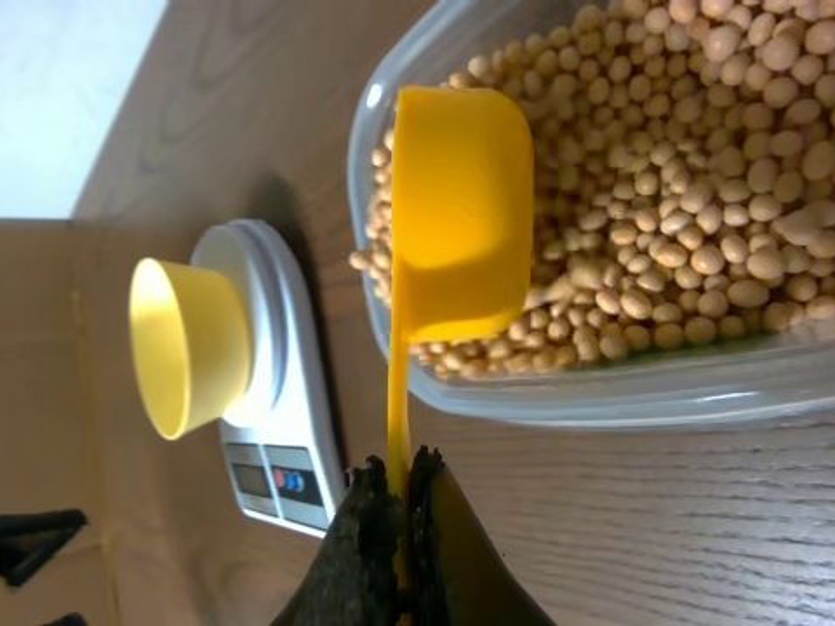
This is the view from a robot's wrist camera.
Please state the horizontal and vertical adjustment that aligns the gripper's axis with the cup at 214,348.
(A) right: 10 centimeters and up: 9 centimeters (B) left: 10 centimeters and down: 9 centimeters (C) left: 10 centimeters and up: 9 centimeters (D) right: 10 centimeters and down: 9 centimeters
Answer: B
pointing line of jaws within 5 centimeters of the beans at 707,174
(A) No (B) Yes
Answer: A
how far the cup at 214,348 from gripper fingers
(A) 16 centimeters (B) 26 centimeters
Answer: B
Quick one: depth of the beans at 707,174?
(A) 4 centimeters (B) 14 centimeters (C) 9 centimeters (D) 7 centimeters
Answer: B
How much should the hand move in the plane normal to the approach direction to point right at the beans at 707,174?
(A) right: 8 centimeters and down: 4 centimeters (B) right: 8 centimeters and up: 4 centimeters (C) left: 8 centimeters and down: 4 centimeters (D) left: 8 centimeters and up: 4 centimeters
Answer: B
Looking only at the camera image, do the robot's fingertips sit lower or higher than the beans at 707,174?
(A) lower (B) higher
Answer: A
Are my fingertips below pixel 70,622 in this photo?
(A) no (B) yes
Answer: A
